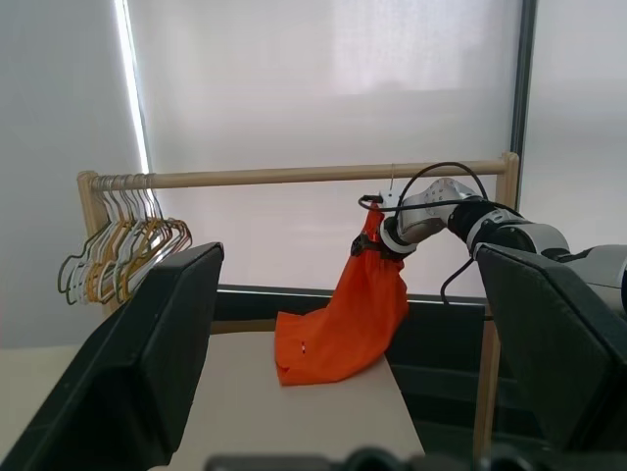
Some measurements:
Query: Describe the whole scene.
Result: A wooden clothes rack stands in front of pale window blinds, with a bunch of hangers at its left end. A robot arm reaches in from the right and holds up a piece of bright fabric over a light-coloured table. Dark gripper jaws frame the view on both sides.
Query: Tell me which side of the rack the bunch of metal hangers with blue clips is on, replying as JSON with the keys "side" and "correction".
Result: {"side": "left", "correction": "No blue clips are visible on the bunched hangers."}
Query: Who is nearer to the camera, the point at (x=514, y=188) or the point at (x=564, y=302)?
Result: point at (x=564, y=302)
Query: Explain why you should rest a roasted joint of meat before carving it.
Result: Resting helps the meat hold on to its juices when it is cut.
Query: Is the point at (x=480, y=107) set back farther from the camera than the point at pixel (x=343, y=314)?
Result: yes
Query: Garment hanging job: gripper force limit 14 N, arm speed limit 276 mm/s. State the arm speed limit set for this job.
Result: 276 mm/s
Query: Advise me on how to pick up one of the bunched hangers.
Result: Separate it first, then lift its hook clear.
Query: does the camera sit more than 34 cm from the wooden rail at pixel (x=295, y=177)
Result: yes
